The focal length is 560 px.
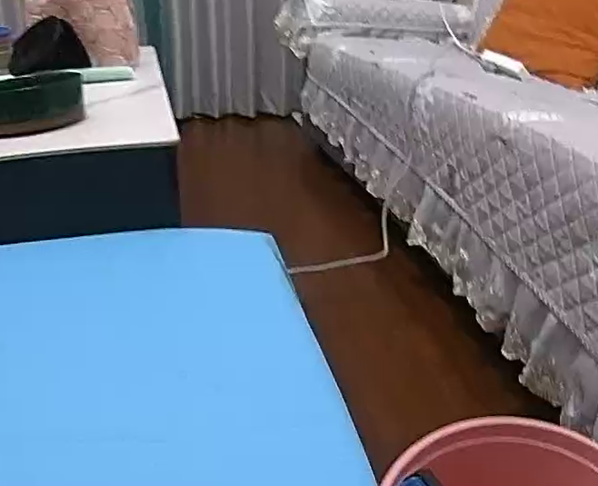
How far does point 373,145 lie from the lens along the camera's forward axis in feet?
4.520

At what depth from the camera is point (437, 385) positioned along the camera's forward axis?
89.2cm

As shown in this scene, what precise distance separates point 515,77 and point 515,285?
28.32 inches

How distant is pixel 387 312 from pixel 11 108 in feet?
2.536

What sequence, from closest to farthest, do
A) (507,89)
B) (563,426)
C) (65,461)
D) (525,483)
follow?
1. (65,461)
2. (525,483)
3. (563,426)
4. (507,89)

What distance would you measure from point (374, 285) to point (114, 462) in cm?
92.4

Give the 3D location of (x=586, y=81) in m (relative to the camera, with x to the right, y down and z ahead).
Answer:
(0.784, -0.446, 1.311)

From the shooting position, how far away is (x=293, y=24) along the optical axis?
1889 millimetres

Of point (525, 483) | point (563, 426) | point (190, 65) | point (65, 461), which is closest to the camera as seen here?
point (65, 461)

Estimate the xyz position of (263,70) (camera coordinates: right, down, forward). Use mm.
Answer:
(-131, -764, 2396)

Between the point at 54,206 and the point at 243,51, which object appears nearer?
the point at 54,206

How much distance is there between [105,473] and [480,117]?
0.832 meters

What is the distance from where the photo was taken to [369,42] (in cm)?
172.9

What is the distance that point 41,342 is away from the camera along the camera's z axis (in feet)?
1.303

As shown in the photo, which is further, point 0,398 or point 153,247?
point 153,247

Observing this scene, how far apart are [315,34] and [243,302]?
61.18 inches

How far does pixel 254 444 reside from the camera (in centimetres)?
32.6

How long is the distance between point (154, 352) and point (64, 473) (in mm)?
131

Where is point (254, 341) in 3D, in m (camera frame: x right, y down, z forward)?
(-0.034, 0.075, 0.426)

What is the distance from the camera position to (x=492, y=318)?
35.41 inches

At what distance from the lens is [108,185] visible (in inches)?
22.13

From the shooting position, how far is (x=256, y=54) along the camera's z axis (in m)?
2.354

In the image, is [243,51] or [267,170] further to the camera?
[243,51]
